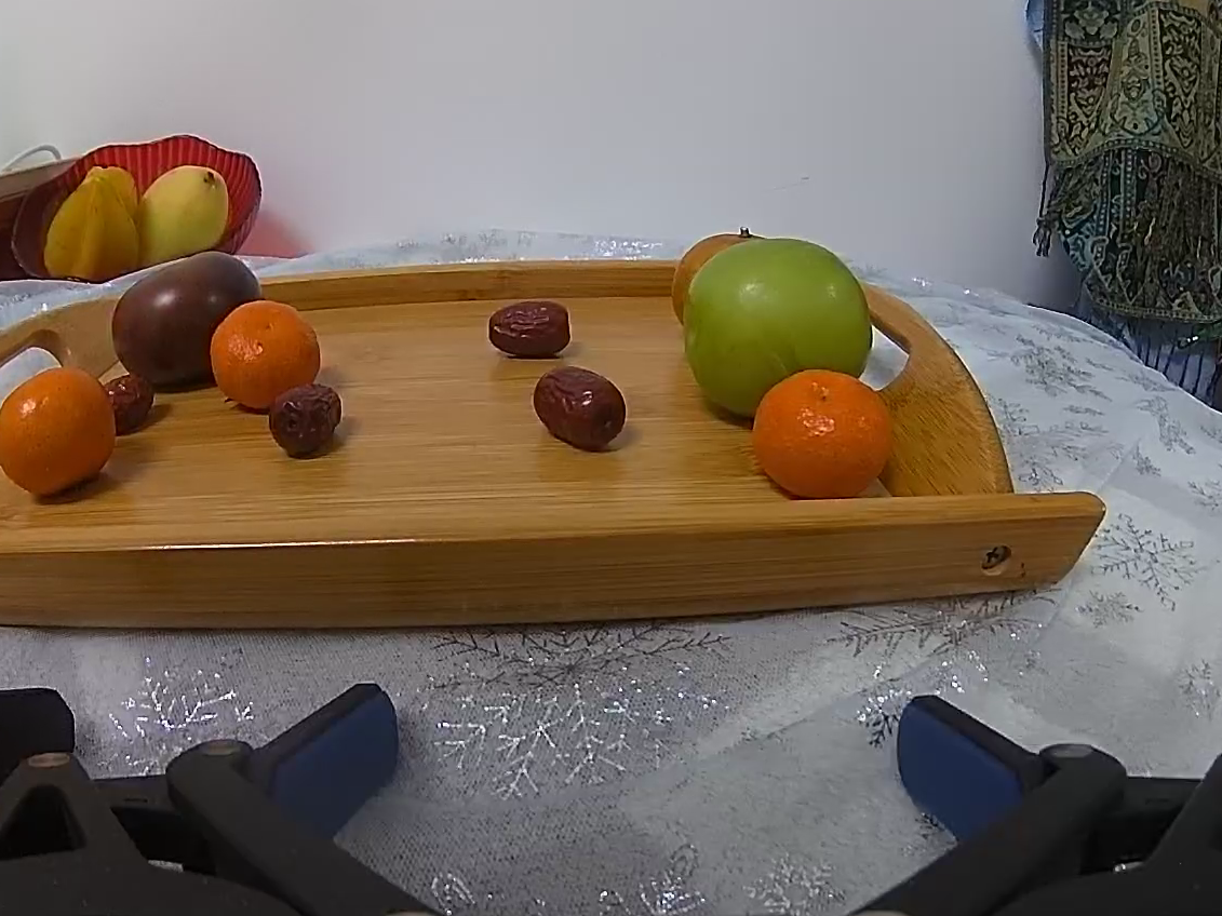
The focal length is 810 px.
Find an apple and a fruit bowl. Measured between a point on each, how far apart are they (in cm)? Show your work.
Apple: at (769, 309), depth ≈ 22.7 cm
Fruit bowl: at (146, 158), depth ≈ 58.1 cm
Gap across the image ≈ 56.3 cm
Depth gap = 58.1 - 22.7 = 35.4 cm
Total distance = √(gap across the image² + depth gap²) = √(56.3² + 35.4²) = 66.5 cm
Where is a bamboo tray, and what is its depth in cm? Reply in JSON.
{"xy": [217, 538], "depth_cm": 15.7}
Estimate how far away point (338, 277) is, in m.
0.366
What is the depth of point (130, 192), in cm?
45.5
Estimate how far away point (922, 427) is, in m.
0.226
